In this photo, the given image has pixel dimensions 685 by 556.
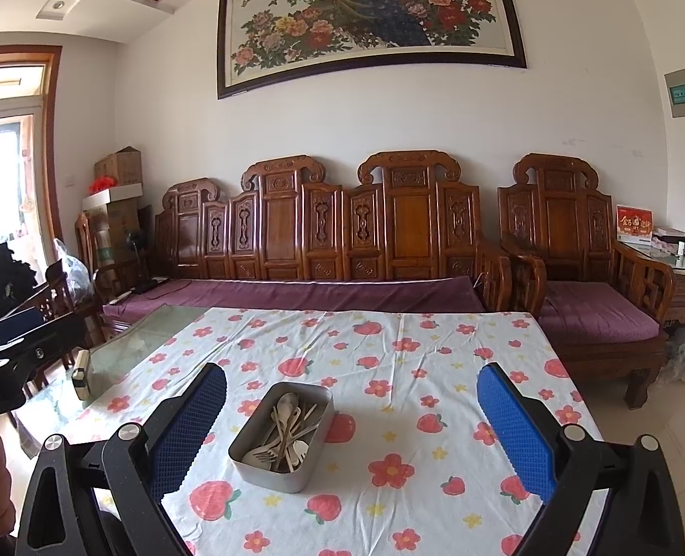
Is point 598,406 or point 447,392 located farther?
point 598,406

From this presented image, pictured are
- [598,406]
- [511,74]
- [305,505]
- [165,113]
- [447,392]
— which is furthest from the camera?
[165,113]

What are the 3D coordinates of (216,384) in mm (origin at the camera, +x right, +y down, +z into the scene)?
(-46, 39, 103)

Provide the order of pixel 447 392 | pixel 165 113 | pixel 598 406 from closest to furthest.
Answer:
pixel 447 392, pixel 598 406, pixel 165 113

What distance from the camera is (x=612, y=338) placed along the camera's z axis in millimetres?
767

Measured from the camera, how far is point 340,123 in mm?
1511

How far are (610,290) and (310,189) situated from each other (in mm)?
1631

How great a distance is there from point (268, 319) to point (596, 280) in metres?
1.578

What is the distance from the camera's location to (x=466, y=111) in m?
1.320

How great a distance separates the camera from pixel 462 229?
1.423m

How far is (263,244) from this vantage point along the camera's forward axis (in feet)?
5.615

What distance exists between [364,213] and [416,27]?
108.5 centimetres

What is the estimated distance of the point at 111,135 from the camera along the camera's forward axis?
6.222ft

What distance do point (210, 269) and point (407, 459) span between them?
1.713m

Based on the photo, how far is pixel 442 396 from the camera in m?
0.551

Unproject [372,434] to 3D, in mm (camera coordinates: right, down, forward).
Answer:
(50, 267, 481)

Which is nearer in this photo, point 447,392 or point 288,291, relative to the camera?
point 447,392

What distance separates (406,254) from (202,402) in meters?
1.468

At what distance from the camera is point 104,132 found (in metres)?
1.809

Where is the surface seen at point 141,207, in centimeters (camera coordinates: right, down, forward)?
(-156.1, -55.1, 200.6)

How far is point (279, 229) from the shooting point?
1676mm

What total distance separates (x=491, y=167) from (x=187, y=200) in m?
1.843

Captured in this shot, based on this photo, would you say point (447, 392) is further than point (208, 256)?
No
